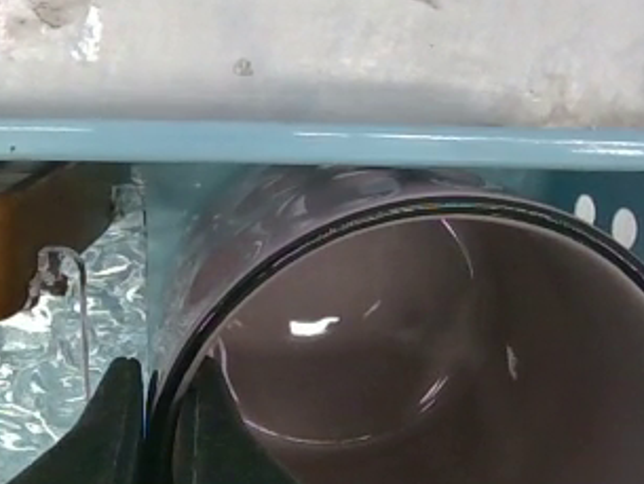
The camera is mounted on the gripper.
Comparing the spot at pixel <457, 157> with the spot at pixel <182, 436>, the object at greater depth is the spot at pixel <457, 157>.
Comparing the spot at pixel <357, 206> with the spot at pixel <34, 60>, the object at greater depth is the spot at pixel <34, 60>.
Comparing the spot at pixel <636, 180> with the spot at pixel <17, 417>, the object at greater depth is the spot at pixel <17, 417>.
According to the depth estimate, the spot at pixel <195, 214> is 0.197 meters from the camera.
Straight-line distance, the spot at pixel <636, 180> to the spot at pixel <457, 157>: 0.062 meters.
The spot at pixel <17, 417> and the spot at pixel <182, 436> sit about 0.122 meters from each other.
